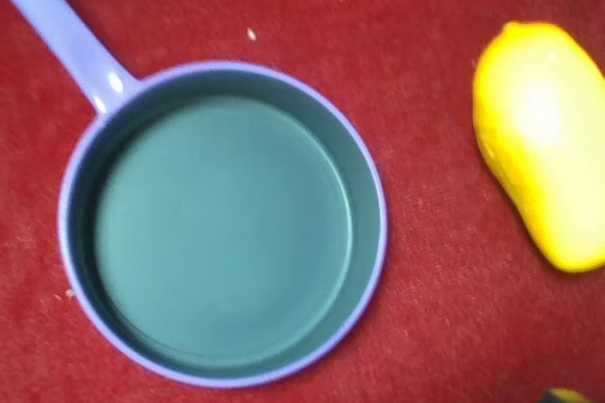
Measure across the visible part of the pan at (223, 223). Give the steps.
Actual size ≈ 13.3 cm
Edges: (60, 194), (348, 122)
Size in the image = √((348 - 60)² + (194 - 122)²) = 297 px
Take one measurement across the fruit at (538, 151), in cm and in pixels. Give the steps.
Actual size ≈ 10.6 cm
Edges: (538, 23), (538, 247)
Size in the image = 247 - 23 = 224 px
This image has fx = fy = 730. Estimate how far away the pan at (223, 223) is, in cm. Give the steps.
Distance = focal length · actual size / size in the image = 730 · 13.3 / 297 = 32.7 cm
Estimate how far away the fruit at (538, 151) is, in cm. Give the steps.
Distance = focal length · actual size / size in the image = 730 · 10.6 / 224 = 34.5 cm
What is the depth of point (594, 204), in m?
0.33
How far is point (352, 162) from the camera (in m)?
0.35
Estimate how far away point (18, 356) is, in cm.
34.5
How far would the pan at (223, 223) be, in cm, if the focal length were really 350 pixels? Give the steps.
Distance = focal length · actual size / size in the image = 350 · 13.3 / 297 = 15.7 cm
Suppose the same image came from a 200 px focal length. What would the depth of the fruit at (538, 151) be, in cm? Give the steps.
Distance = focal length · actual size / size in the image = 200 · 10.6 / 224 = 9.5 cm
